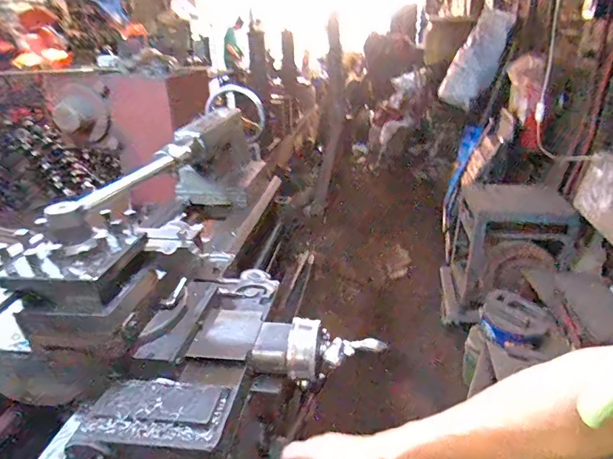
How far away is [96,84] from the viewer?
1.485 m

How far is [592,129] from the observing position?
1.763 m

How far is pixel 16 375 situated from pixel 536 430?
73.4cm

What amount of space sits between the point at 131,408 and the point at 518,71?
242.6 cm

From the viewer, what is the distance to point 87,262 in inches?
20.90

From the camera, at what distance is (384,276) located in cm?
245.4

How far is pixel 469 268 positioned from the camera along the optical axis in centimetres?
191.8

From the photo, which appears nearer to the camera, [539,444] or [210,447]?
[539,444]

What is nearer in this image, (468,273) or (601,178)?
(601,178)

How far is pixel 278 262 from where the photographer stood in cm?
170.9

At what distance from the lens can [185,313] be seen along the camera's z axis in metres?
0.672

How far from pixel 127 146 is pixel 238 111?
0.491 metres

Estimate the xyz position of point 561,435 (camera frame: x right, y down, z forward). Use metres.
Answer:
(0.222, 0.180, 0.340)

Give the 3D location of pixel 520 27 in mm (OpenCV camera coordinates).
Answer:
(1274, -1203, 2337)

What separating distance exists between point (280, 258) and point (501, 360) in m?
0.909

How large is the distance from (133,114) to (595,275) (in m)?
1.957

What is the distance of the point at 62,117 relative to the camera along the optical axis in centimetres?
152.1

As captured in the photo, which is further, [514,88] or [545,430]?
[514,88]

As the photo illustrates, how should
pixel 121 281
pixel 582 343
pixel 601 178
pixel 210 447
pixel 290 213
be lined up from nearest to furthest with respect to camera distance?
pixel 210 447, pixel 121 281, pixel 582 343, pixel 601 178, pixel 290 213

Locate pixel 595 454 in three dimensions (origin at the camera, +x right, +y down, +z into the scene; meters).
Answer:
(0.244, 0.191, 0.328)

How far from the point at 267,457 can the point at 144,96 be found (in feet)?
4.376

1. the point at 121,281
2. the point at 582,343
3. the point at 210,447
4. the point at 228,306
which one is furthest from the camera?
the point at 582,343

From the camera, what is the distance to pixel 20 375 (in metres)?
0.674
